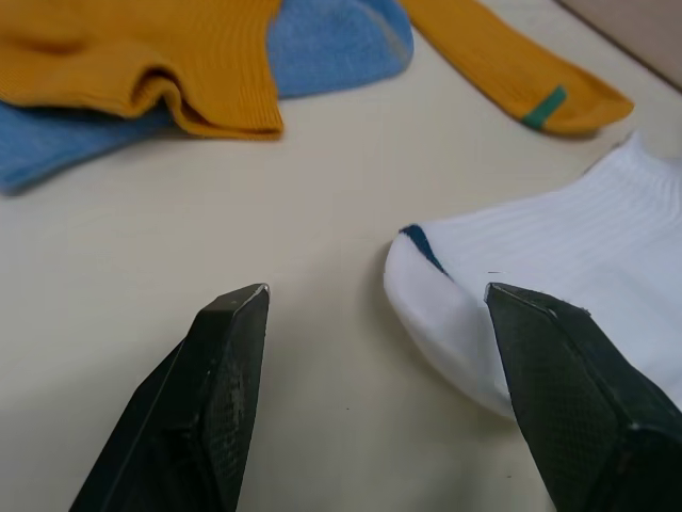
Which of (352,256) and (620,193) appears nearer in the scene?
(352,256)

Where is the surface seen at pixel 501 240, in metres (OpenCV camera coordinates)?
(0.050, -0.004, 0.132)

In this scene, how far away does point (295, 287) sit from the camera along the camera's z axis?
116 mm

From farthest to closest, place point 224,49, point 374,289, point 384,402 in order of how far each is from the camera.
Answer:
point 224,49 → point 374,289 → point 384,402

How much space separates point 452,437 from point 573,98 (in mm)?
203

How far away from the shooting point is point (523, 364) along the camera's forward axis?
3.14 inches

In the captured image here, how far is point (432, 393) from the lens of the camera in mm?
107

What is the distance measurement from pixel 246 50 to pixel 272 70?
0.012m

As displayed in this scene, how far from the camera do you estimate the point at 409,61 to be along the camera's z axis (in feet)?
0.699

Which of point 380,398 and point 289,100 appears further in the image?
point 289,100

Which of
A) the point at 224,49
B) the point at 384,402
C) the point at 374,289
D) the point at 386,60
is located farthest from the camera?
the point at 386,60

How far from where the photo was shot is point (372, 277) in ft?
0.413

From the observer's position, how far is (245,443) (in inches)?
2.85

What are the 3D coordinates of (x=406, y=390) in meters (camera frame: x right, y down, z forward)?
(0.016, 0.034, 0.106)

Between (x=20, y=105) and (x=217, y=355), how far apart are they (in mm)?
101

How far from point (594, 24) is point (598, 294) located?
12.18 inches

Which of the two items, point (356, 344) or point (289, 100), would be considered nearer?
point (356, 344)

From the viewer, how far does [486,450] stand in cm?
10.1

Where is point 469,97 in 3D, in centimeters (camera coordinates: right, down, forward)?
(6.4, -7.9, 21.2)

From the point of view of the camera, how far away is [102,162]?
12.4 cm

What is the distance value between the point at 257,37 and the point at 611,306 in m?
0.166

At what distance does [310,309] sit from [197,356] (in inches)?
2.05

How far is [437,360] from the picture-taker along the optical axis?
0.102 metres
